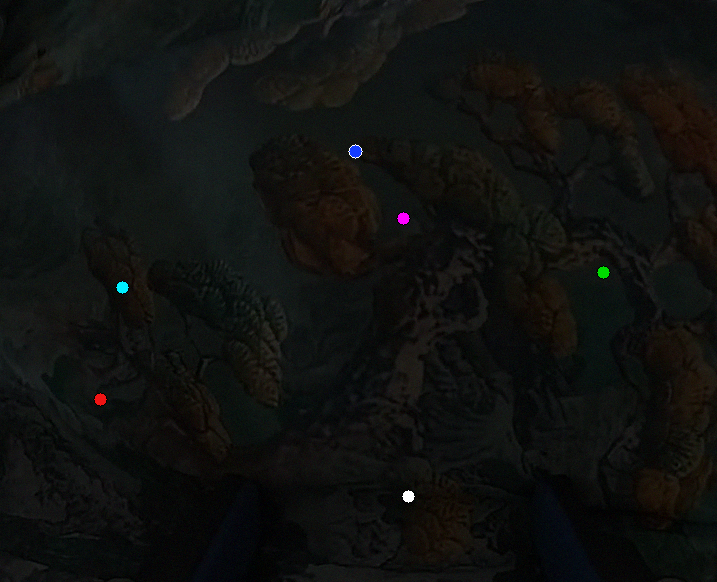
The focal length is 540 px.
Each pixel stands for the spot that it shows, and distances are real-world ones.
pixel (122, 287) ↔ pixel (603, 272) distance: 96 millimeters
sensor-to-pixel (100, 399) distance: 103 millimeters
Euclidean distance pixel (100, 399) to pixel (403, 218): 72 millimeters
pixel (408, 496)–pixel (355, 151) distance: 65 millimeters
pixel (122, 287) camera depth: 107 millimeters
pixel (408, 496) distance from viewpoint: 94 millimeters
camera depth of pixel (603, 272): 94 millimeters
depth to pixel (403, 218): 100 millimeters
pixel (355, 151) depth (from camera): 102 millimeters
